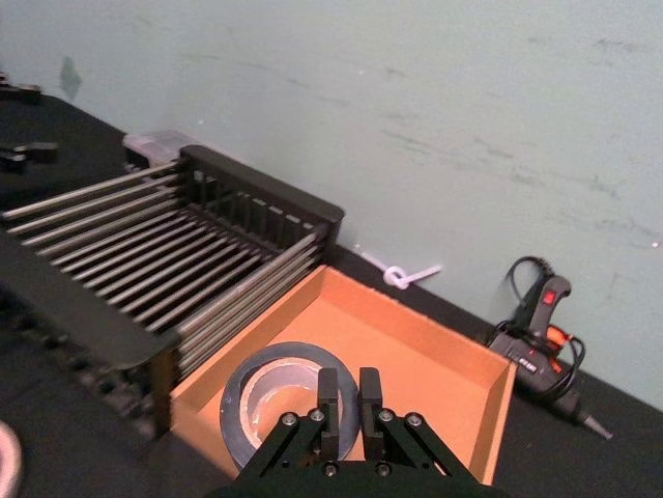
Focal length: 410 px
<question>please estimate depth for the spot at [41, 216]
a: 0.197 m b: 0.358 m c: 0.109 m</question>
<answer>b: 0.358 m</answer>
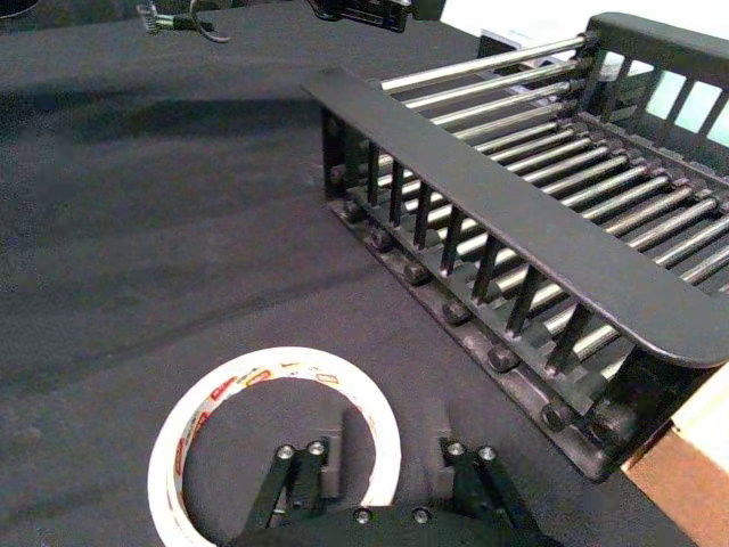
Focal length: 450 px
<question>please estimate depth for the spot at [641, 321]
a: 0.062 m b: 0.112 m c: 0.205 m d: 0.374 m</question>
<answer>b: 0.112 m</answer>
